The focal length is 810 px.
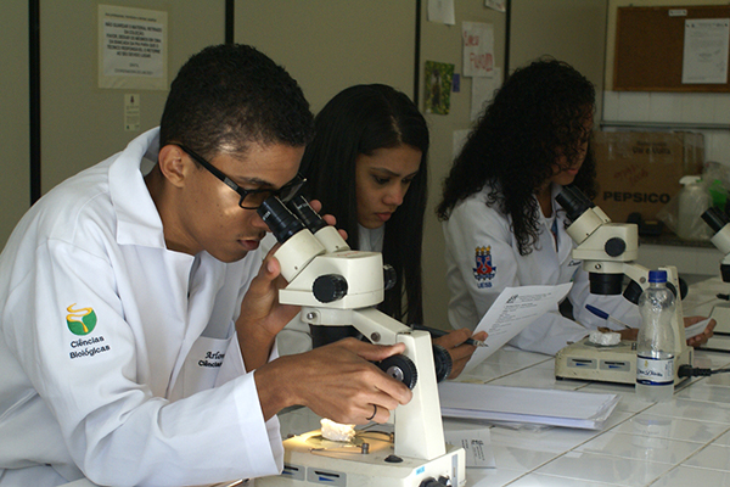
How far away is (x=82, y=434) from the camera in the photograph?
116 centimetres

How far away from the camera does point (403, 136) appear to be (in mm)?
2035

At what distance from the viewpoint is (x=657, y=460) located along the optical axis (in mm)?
1368

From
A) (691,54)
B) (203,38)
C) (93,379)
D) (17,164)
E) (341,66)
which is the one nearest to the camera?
(93,379)

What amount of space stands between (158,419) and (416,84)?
3.20 metres

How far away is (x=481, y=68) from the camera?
4574 mm

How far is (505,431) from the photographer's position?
1526 mm

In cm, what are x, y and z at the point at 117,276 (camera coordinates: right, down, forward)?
(-38, 5, 124)

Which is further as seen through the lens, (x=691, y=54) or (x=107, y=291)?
(x=691, y=54)

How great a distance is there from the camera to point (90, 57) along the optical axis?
2.59 metres

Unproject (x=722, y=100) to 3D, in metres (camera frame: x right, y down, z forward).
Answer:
(2.25, -0.90, 5.09)

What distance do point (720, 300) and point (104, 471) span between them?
2486 mm

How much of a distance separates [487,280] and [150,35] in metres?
1.40

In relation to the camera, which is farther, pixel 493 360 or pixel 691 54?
pixel 691 54

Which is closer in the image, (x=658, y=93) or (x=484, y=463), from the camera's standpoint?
(x=484, y=463)

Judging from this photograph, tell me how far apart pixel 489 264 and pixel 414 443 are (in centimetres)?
136

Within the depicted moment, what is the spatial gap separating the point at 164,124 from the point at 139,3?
4.97 ft

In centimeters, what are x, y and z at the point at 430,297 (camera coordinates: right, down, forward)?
(35, 29, 428)

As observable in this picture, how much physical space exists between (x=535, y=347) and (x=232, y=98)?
1.31 meters

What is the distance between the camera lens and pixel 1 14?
2346 mm

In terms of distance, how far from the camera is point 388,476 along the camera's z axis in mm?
1122

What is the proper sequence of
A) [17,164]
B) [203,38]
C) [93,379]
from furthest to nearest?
[203,38] → [17,164] → [93,379]

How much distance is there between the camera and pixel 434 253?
170 inches
